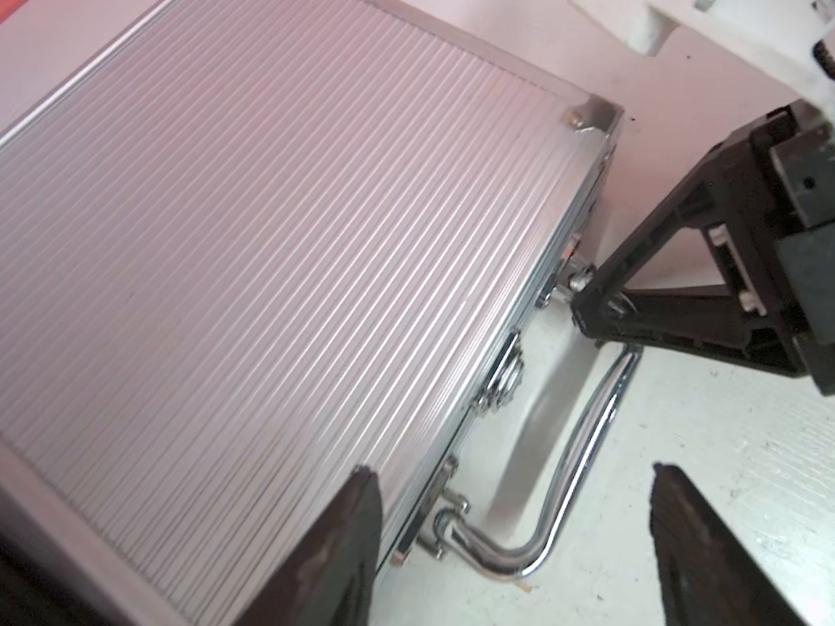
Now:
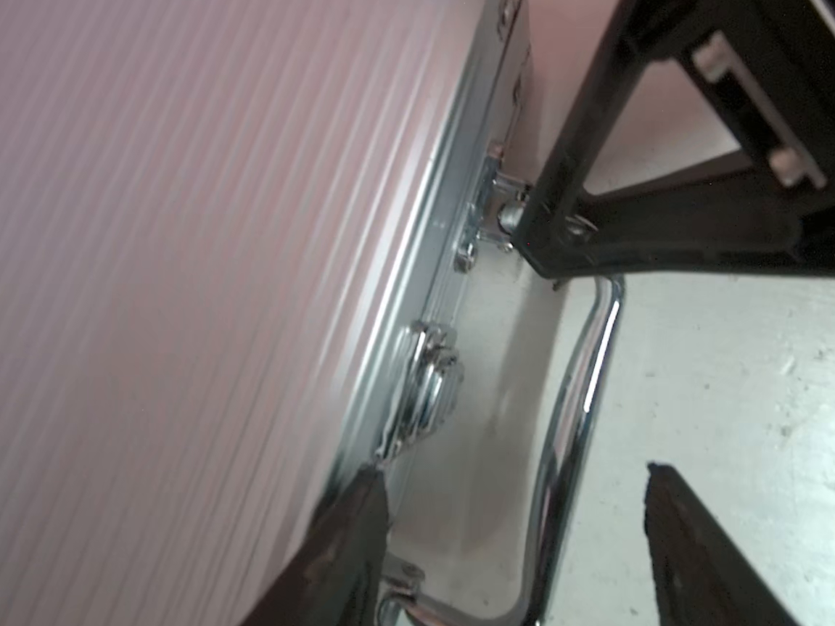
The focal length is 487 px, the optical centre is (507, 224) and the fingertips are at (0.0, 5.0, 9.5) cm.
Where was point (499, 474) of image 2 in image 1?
[522, 466]
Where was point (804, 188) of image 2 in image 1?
[754, 314]
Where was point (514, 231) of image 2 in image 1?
[575, 296]
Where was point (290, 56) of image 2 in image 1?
[475, 150]
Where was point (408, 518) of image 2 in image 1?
[466, 467]
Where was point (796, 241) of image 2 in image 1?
[747, 344]
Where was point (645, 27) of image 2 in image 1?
[687, 208]
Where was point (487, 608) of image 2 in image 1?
[507, 541]
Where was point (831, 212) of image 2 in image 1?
[767, 331]
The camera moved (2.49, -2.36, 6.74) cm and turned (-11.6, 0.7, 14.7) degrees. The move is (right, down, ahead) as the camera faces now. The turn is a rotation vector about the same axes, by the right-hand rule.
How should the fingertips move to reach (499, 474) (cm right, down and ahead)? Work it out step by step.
Same point in image 1: (522, 466)
Lens distortion: small
Without the rotation = (522, 466) rotated by (11.6, -0.7, -14.7) degrees = (560, 344)
Shift in y = 344 - 474 = -130 px
Pixels from centre = 344 - 224 = 120 px
Depth = (focal length * move down - pixels from centre * move ahead) / shift = (487 * (-2.36) - 120 * 6.74) / (-130) = (-1149.32 - 808.8) / (-130) = -1958.12 / (-130) = 15.1 cm
Right of the camera ≈ -0.3 cm
Down from the camera ≈ 7.2 cm
Offset = (right, down, depth) - fingertips = (-0.3, 7.2, 15.1) - (0.0, 5.0, 9.5) = (-0.3, 2.2, 5.6) cm
Is that point where the fingertips would close? no
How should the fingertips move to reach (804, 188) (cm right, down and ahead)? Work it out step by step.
Same point in image 1: (754, 314)
Lens distortion: small, but non-square pixels can throw off triangulation
Depth ≈ 7.5 cm
Right of the camera = (x - centre x) * depth / focal length = (804 - 507) * 7.5 / 487 = 4.6 cm
Down from the camera = (y - centre y) * depth / focal length = (188 - 224) * 7.5 / 487 = -0.6 cm
Offset = (right, down, depth) - fingertips = (4.6, -0.6, 7.5) - (0.0, 5.0, 9.5) = (4.6, -5.6, -2.0) cm
Is that point where the fingertips would close? no
